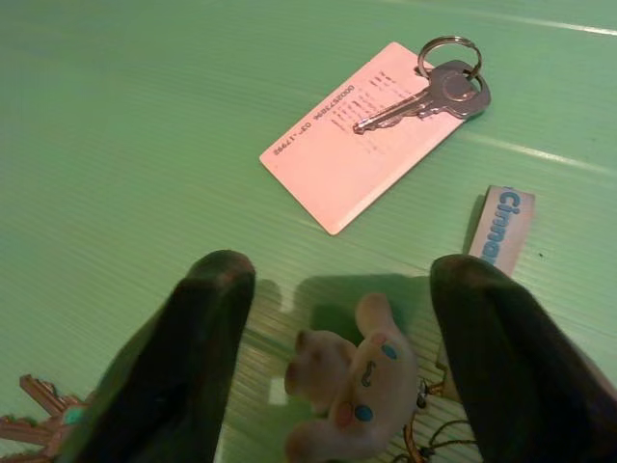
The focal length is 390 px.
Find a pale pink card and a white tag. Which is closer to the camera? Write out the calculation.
Pale pink card: pixel (362, 139), depth ~ 15.3 cm
White tag: pixel (501, 223), depth ~ 12.9 cm
Comparison: 12.9 < 15.3
Answer: white tag
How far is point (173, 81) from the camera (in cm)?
19.3
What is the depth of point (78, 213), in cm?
18.1
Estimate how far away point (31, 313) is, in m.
0.169
